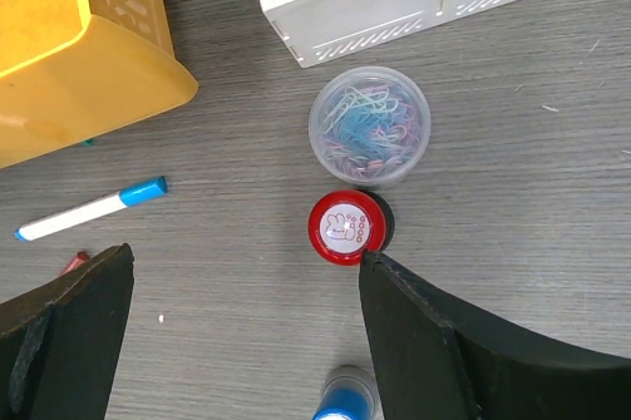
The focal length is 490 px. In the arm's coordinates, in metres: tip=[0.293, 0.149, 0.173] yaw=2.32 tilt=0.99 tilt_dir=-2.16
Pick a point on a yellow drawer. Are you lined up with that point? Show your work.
Yellow drawer: at (8, 30)
Going straight down, the gripper lands at: (332, 252)
Gap right in the picture: about -0.148 m
Gap up in the picture: about 0.113 m
Picture right, in the arm's axes = (cos(yaw), sin(yaw)) = (cos(2.32), sin(2.32)) = (-0.681, 0.732)
Picture up, in the arm's axes = (-sin(yaw), cos(yaw)) = (-0.732, -0.681)
Move = gap right * picture right + gap up * picture up = -0.148 * (-0.681, 0.732) + 0.113 * (-0.732, -0.681) = (0.018, -0.185) m
Target = tip + move = (0.293, 0.149) + (0.018, -0.185) = (0.311, -0.036) m
Length of the move = sqrt(0.018^2 + (-0.185)^2) = 0.186 m
Lined up (within 0.02 m)? 0.186 >= 0.02, so no
